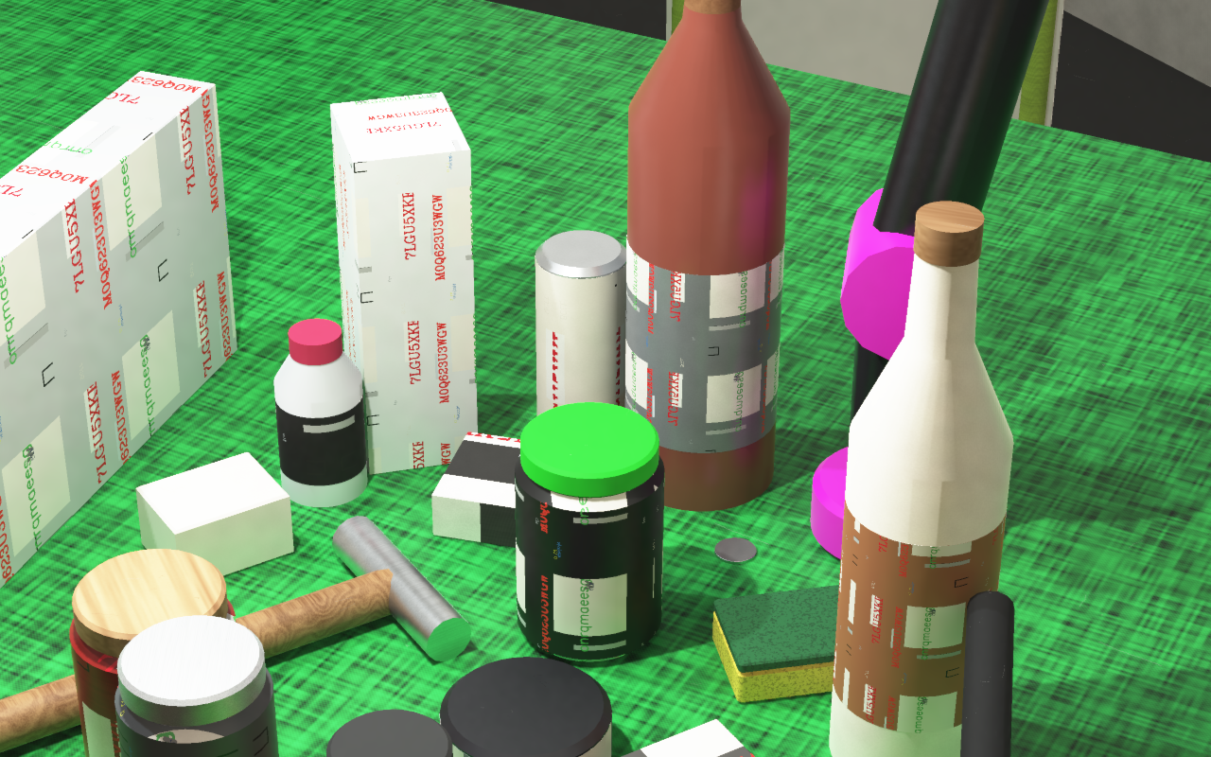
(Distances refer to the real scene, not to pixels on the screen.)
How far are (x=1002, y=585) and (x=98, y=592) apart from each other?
0.51 meters

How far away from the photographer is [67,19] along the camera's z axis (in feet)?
6.70

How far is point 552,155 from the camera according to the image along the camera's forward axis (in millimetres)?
1835

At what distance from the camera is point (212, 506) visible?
4.511 feet

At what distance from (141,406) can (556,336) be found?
0.26 m

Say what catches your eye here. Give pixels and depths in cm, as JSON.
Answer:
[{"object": "block", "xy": [219, 514], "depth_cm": 136.9}, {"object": "box", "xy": [407, 275], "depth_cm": 141.2}]

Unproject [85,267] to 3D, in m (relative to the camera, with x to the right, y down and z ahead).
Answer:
(-0.289, -0.062, 1.396)

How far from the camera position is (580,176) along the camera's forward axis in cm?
180.7

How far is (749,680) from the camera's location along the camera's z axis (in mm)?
1286

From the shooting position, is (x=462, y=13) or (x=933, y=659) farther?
(x=462, y=13)

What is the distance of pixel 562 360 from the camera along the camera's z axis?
1.44 meters

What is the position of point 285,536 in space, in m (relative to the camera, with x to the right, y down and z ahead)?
(-0.178, 0.088, 1.397)

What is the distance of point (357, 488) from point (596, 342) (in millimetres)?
163

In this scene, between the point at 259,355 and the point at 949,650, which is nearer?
the point at 949,650

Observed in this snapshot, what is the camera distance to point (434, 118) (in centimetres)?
141.3

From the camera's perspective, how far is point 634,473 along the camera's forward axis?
1.27 meters

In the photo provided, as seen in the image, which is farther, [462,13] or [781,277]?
[462,13]

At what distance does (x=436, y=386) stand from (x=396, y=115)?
0.521 ft
